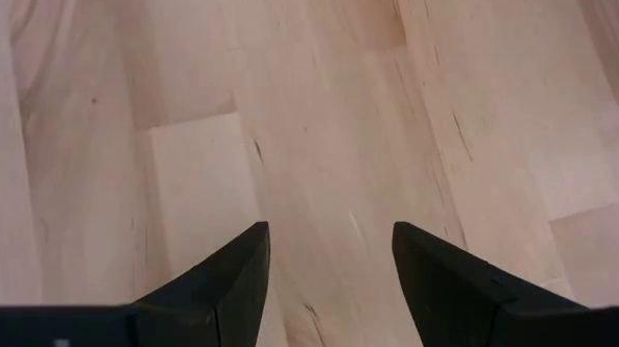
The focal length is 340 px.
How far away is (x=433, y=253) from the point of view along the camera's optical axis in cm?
8.1

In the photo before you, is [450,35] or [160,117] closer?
[160,117]

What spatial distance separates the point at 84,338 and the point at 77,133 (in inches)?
5.56

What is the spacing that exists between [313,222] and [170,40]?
110 millimetres

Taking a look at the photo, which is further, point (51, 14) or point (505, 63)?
point (505, 63)

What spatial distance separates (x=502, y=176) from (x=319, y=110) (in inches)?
3.82

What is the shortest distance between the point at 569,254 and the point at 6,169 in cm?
26.1

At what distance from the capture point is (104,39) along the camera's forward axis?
6.16 inches

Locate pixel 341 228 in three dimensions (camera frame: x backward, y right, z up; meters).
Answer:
(-0.154, 0.015, -0.025)

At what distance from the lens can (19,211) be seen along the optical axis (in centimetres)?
13.7

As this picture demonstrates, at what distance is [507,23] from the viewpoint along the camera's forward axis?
0.187 metres

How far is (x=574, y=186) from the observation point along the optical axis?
17.4 centimetres

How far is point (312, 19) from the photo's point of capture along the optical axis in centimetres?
17.2

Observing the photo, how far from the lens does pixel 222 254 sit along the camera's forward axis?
0.258ft

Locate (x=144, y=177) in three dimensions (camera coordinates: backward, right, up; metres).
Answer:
(-0.147, -0.072, -0.002)

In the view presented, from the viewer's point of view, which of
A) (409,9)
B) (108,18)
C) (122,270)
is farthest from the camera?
(409,9)

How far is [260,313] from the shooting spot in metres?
0.090

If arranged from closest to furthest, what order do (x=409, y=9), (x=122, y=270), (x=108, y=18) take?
(x=122, y=270) < (x=108, y=18) < (x=409, y=9)

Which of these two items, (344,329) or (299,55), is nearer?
(344,329)

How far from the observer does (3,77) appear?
14.7cm

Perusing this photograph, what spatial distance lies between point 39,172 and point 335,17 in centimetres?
15.4

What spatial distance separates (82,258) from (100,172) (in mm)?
37

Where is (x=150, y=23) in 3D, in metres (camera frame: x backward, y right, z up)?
(-0.161, -0.076, 0.072)
